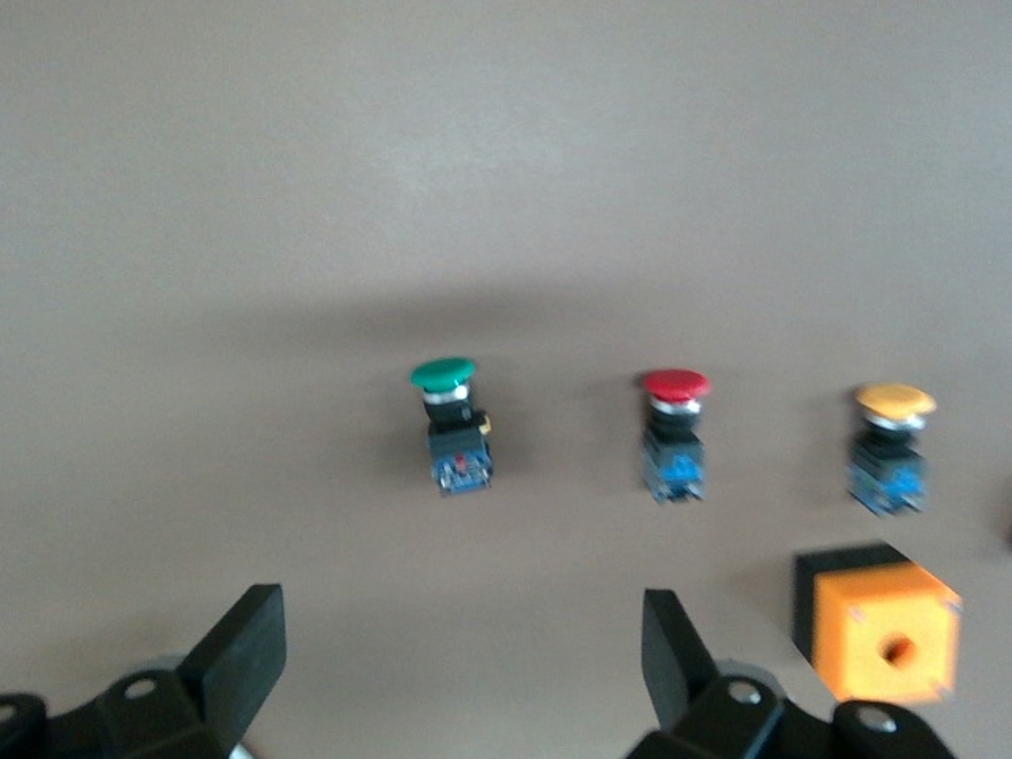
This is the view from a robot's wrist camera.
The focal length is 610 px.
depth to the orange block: 38.1 centimeters
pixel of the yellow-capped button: 889,446
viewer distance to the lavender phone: lavender phone not visible
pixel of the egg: egg not found
